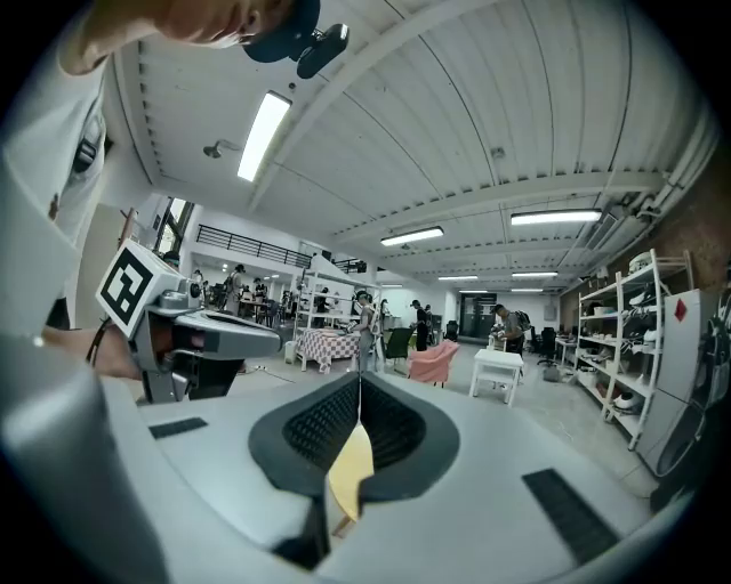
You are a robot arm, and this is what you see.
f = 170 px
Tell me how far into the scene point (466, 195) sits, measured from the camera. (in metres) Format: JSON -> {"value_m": 1.933}
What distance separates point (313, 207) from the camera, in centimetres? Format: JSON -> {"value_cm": 289.0}
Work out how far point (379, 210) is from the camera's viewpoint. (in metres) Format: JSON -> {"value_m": 2.782}
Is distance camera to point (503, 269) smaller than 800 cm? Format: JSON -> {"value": true}
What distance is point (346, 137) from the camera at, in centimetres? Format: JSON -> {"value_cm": 142.5}
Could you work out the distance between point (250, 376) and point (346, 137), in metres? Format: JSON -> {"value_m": 3.315}
